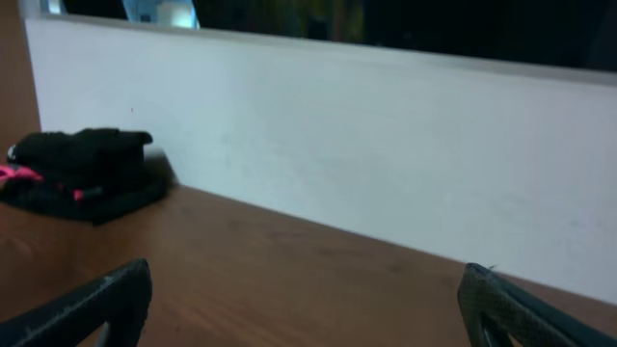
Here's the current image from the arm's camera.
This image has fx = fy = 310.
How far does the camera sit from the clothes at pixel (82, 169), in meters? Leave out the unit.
0.564

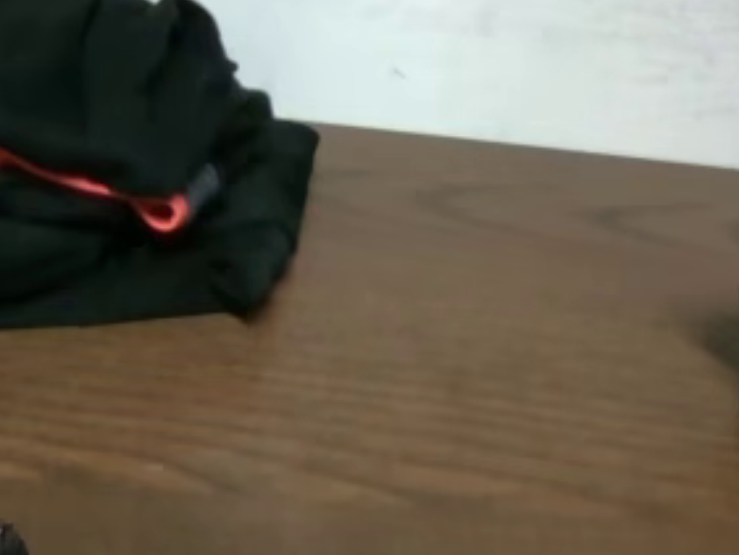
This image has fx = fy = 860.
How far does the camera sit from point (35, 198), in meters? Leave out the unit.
0.367

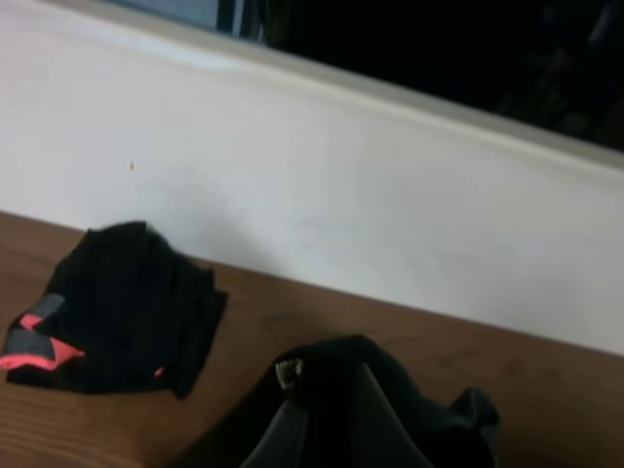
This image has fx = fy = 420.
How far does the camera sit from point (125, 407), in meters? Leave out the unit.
0.562

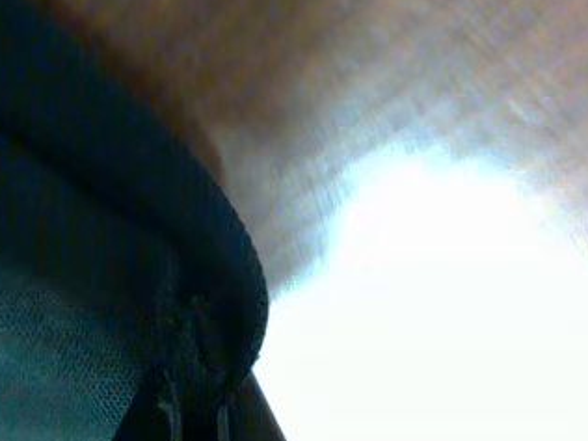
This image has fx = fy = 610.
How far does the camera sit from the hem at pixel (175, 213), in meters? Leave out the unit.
0.085

